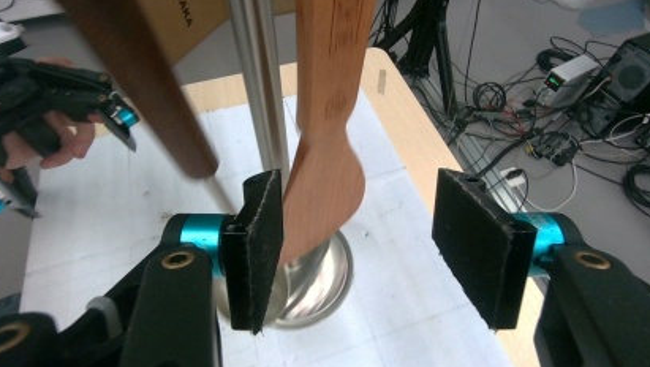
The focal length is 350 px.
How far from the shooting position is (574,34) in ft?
5.707

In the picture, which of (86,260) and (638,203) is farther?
(638,203)

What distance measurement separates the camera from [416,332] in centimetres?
38.1

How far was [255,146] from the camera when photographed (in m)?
0.516

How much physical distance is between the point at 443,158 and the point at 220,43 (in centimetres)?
141.8

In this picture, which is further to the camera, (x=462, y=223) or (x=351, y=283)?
(x=351, y=283)

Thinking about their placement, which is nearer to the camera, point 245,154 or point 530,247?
point 530,247

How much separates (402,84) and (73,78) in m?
0.492

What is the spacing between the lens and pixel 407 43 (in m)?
1.547

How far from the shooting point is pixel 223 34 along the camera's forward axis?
64.90 inches

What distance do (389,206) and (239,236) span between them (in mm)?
409

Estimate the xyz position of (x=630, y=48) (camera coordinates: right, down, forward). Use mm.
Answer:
(1025, -454, 1150)

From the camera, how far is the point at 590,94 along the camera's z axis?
129.4cm

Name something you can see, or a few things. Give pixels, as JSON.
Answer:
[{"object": "flat wooden spatula", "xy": [329, 128]}]

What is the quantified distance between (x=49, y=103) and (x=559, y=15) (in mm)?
2292

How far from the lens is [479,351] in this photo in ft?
1.221

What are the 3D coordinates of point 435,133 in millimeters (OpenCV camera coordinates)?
(180, -81, 561)

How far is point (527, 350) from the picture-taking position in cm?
37.9
